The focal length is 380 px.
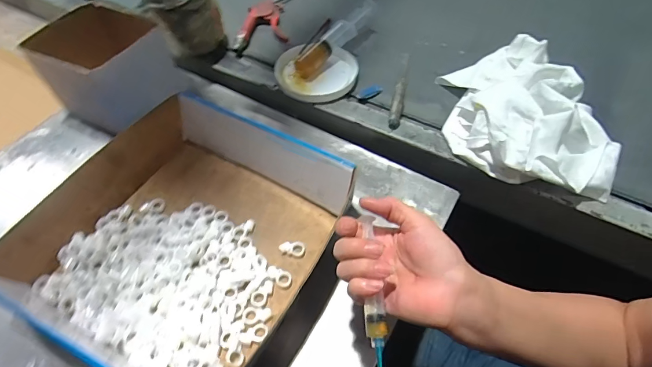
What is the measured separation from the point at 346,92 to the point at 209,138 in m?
0.22

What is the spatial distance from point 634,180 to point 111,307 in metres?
0.68

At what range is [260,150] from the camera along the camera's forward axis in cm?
50.8

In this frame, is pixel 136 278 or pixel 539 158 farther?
pixel 539 158

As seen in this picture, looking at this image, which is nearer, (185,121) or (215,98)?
(185,121)

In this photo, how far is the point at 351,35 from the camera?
0.66m

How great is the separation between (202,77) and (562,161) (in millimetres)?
566

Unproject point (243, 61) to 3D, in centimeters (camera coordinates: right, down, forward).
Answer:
(-14.2, -21.0, 66.4)

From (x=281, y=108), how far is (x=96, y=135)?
0.29 meters

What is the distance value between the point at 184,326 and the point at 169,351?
0.086 feet

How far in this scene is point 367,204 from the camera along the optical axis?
0.33 m

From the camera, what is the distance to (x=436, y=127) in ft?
1.87

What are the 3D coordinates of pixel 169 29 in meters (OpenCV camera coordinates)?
(-0.242, -0.239, 0.605)

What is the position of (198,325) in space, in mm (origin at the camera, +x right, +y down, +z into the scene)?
(-131, 147, 394)

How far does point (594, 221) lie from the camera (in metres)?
0.47

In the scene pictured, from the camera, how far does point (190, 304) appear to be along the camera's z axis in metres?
0.41

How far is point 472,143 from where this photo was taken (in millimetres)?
509

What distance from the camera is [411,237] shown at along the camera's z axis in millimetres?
314

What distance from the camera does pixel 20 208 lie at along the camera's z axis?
52.6 centimetres

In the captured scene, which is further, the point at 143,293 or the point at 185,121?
the point at 185,121

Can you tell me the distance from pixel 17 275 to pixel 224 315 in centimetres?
22.1

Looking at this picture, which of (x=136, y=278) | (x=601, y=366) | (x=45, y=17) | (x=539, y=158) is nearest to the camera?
(x=601, y=366)

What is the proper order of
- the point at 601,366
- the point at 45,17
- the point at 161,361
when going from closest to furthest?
the point at 601,366 < the point at 161,361 < the point at 45,17
